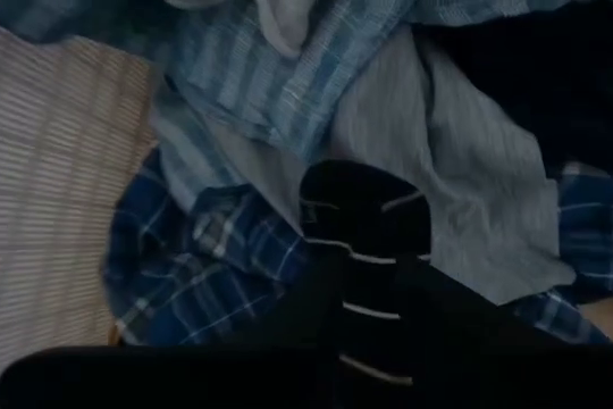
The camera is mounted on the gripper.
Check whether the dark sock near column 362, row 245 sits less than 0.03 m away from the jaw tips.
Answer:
yep
